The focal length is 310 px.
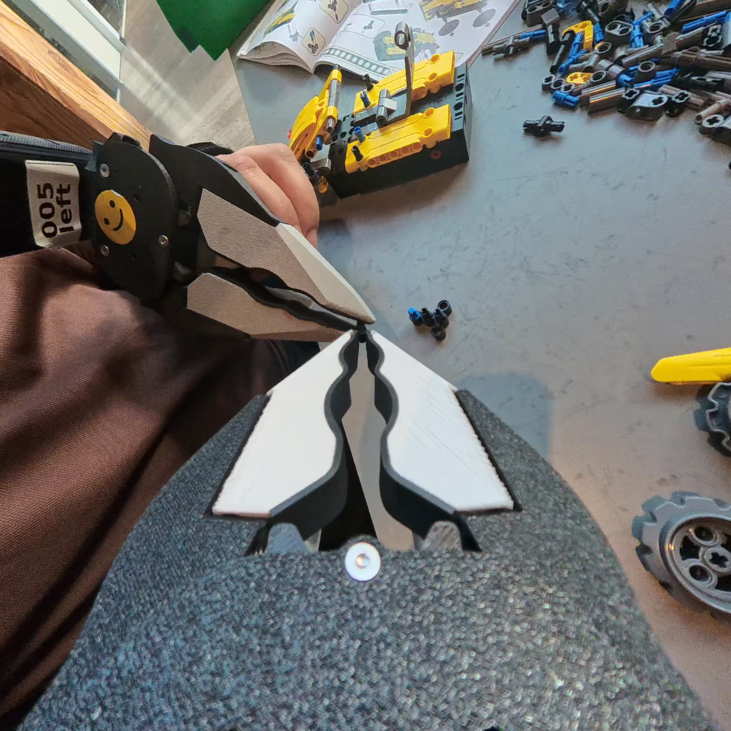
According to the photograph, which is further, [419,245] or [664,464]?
[419,245]

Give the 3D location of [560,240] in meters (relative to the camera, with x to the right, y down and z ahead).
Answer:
(0.109, -0.070, 0.172)

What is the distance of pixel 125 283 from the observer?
17.3 centimetres

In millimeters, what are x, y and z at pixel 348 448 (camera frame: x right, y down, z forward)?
(-11, 53, 197)

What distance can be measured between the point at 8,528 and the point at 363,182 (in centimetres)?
30.2

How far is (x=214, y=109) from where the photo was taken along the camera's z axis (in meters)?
2.080

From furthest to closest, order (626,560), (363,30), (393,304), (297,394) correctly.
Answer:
(363,30)
(393,304)
(626,560)
(297,394)

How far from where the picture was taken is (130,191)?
152 mm

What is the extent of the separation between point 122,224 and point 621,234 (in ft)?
0.850

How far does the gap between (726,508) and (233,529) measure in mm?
167

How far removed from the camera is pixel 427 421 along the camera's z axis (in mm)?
86

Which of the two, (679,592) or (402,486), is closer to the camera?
(402,486)

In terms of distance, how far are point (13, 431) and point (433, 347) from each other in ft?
0.789

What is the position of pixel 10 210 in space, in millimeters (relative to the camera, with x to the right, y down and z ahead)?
(-145, -63, 125)

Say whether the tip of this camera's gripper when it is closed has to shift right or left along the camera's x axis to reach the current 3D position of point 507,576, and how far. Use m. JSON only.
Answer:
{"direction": "right", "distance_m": 0.024}

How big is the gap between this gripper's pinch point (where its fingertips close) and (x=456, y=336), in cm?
6.3

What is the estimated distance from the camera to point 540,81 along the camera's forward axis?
8.03 inches

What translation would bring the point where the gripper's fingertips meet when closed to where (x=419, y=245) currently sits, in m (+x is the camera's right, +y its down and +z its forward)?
(0.038, -0.069, 0.060)

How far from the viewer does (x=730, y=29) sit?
154 mm

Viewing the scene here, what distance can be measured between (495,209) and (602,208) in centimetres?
5.5

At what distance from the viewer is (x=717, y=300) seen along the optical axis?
135 millimetres

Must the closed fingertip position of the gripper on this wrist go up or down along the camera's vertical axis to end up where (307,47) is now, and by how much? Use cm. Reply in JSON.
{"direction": "up", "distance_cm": 31.7}

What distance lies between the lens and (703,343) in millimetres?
133

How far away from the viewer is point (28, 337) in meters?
0.191

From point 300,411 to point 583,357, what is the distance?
0.143 m

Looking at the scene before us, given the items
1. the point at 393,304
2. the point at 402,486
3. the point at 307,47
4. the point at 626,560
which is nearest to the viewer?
the point at 402,486

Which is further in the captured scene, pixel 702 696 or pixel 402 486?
pixel 702 696
